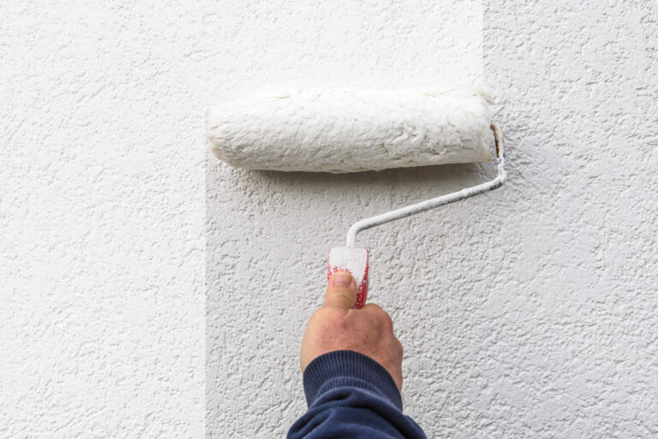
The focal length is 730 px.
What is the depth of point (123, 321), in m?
0.68
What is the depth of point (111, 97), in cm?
69.9
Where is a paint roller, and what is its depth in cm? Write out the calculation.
Pixel: (358, 142)
Endpoints: (206, 134), (502, 147)
Span in pixels = √((502 - 206)² + (147 - 134)²) = 296 px
Real span ≈ 25.6 cm
Distance = focal length · real span / span in pixels = 730 · 25.6 / 296 = 63.1 cm
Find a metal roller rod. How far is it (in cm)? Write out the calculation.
Pixel: (436, 200)
Endpoints: (347, 241), (503, 163)
Span in pixels = √((503 - 347)² + (241 - 163)²) = 174 px
Real span ≈ 15.5 cm
Distance = focal length · real span / span in pixels = 730 · 15.5 / 174 = 65.0 cm
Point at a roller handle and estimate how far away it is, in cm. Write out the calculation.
Pixel: (350, 265)
Endpoints: (338, 247), (365, 303)
Span in pixels = √((365 - 338)² + (303 - 247)²) = 62 px
Real span ≈ 5.2 cm
Distance = focal length · real span / span in pixels = 730 · 5.2 / 62 = 61.2 cm
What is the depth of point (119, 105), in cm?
69.8
